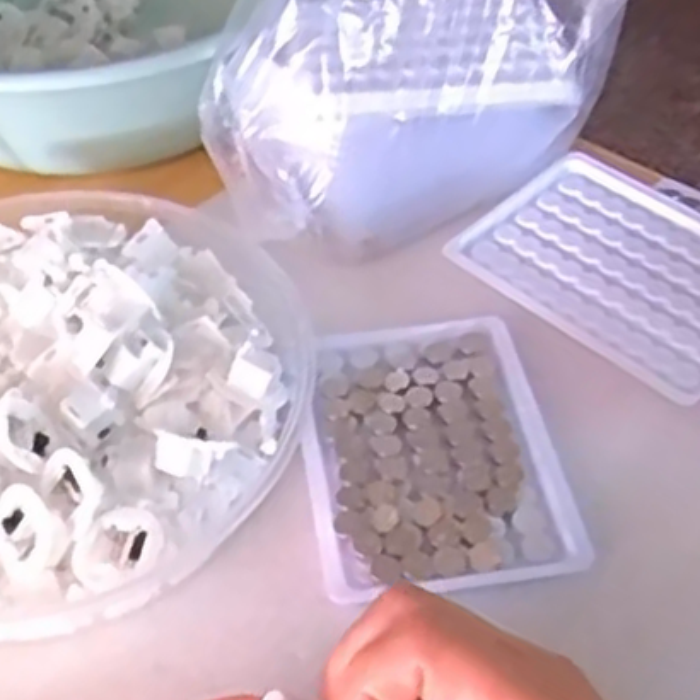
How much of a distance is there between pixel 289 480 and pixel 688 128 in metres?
1.66

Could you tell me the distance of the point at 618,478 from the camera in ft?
1.39

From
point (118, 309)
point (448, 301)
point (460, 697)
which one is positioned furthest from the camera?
point (448, 301)

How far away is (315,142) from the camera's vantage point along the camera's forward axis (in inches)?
18.04

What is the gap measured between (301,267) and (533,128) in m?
0.12

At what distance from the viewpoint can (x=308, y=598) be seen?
39.2 cm

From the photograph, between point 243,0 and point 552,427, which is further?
point 243,0

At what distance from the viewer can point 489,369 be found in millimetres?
452

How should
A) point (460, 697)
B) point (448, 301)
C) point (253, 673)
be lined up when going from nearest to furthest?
point (460, 697) → point (253, 673) → point (448, 301)

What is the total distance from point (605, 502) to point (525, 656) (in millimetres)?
142

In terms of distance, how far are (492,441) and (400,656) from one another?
0.16 meters

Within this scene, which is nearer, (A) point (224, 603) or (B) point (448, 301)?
(A) point (224, 603)

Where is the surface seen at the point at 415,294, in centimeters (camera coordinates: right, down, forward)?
(3.2, -2.8, 53.2)

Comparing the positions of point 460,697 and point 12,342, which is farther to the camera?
point 12,342

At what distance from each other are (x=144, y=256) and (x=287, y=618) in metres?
0.18

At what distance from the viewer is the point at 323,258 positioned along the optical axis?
0.51 meters

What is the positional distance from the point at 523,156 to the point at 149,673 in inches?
11.33

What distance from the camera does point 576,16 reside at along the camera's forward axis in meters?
0.44

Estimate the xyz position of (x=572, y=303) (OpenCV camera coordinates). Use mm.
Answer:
(95, -20, 462)

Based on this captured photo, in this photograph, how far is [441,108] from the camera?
0.46m

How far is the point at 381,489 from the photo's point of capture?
1.346ft

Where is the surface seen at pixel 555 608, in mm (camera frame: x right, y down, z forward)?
(72, 91, 385)

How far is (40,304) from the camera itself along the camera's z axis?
453mm
